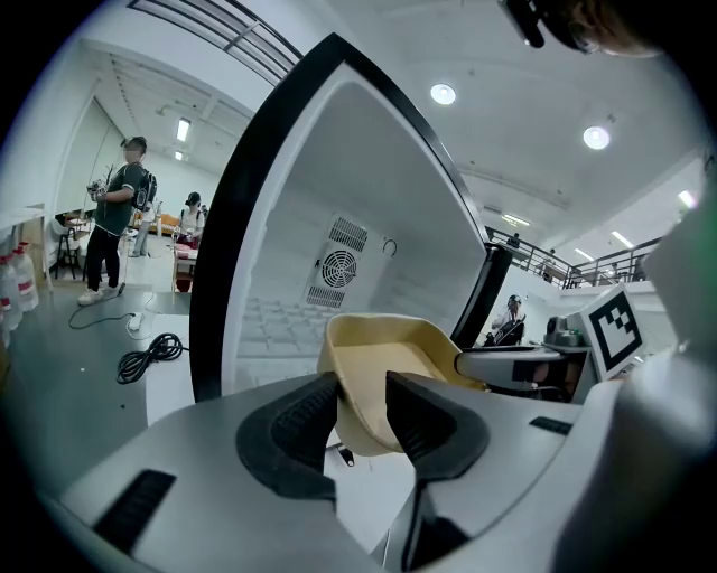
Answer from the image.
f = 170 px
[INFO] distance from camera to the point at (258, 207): 2.9 in
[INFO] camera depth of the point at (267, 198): 2.9 in
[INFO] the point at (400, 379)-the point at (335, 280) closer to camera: the point at (400, 379)
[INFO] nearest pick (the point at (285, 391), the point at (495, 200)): the point at (285, 391)
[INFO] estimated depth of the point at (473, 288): 12.2 in
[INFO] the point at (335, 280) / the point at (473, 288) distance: 11.3 in
